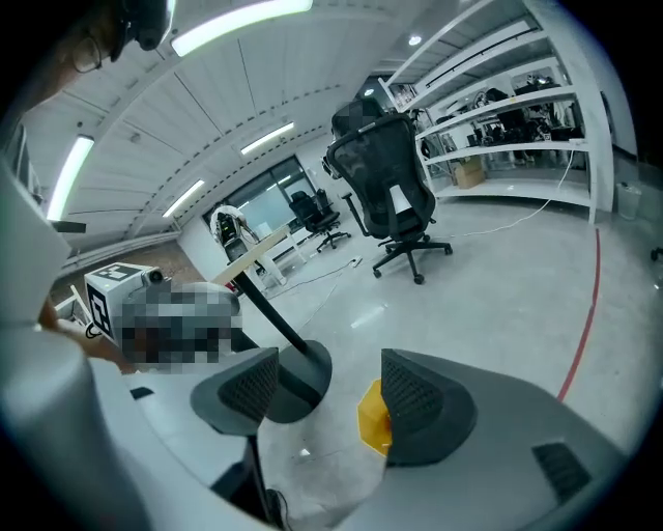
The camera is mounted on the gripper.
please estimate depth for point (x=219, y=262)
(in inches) 185.0 in.
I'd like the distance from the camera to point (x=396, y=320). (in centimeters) 89.1 cm.
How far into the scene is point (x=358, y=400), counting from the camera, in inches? 23.7 in.
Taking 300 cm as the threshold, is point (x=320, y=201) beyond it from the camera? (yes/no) Yes.
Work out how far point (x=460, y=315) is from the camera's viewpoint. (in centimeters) 66.7 cm.
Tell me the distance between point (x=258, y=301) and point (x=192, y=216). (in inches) 215.8 in.
